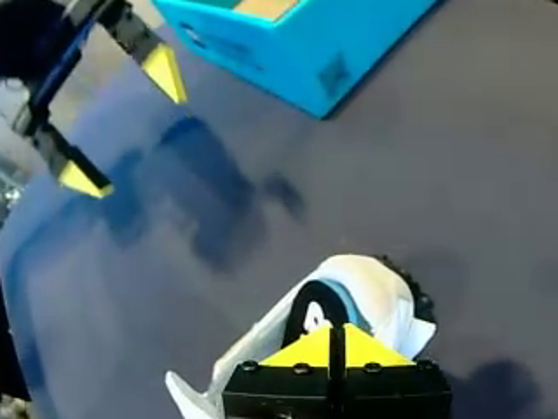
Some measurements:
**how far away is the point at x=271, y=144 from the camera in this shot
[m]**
Around 0.434 m

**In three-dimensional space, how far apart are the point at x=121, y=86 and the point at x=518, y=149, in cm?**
Around 72.8 cm

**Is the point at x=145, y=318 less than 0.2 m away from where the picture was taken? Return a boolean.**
False

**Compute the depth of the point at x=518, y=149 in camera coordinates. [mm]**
Around 296 mm

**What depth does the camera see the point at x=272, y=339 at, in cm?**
Around 24.7 cm

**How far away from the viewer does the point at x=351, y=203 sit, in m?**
Around 0.355 m

